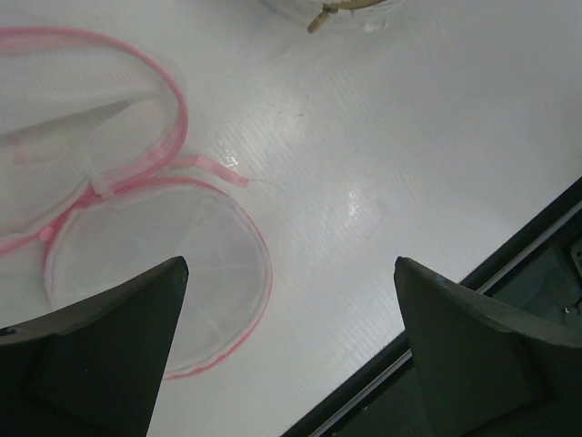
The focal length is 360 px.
Query: camera to the pink-rimmed pouch near (195, 237) distance pls
Result: It's about 26.9 cm away.
Query: What's the distance from my viewpoint to point (328, 208)?
Result: Point (328, 208) sits about 30.7 cm away.
Query: Please report the distance between the lens and point (269, 203).
Result: It's roughly 29.2 cm from the lens.
Query: camera to point (21, 372) distance pls
Result: Its depth is about 6.0 cm.
Query: How far away does point (474, 75) sit from the point where this was shot?
Result: The depth is 32.1 cm.
Query: Is point (318, 82) at less than 40 cm from the camera?
Result: yep
Query: How far does the camera sit from point (548, 322)?
Result: I'd estimate 8.1 cm.
